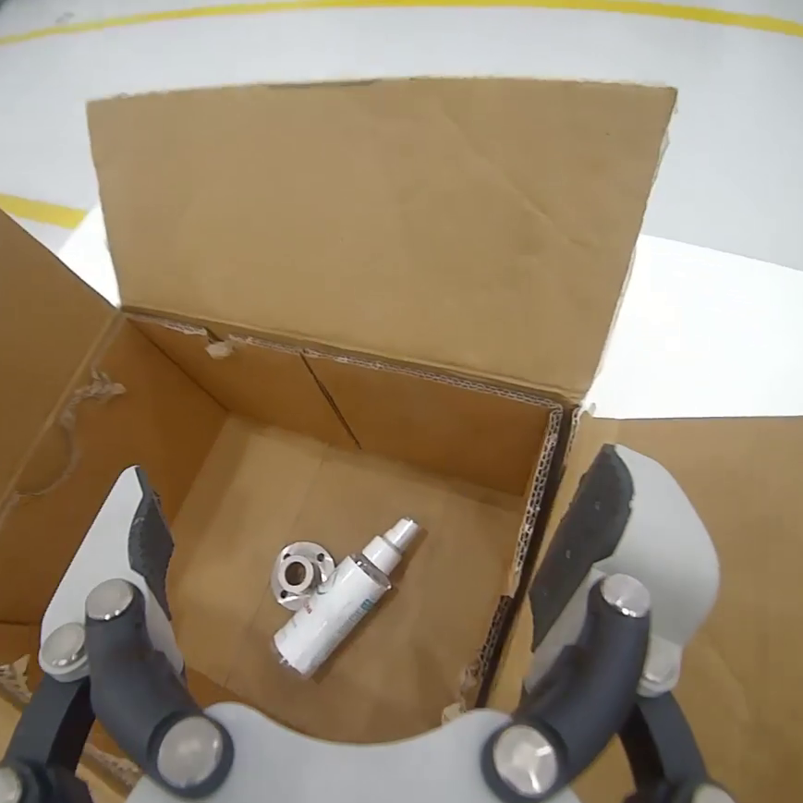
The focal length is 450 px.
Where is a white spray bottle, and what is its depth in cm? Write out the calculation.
Position in the image: (304, 643)
Endpoints: (285, 663), (413, 521)
Size in pixels = sqrt((413 - 285)**2 + (663 - 521)**2) = 191 px
Physical size ~ 13.4 cm
Distance from the camera = focal length * physical size / size in pixels = 450 * 13.4 / 191 = 31.6 cm
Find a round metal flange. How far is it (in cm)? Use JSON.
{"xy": [304, 565], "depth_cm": 34.9}
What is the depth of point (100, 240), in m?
0.611
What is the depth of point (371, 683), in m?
0.324
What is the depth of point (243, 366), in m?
0.320
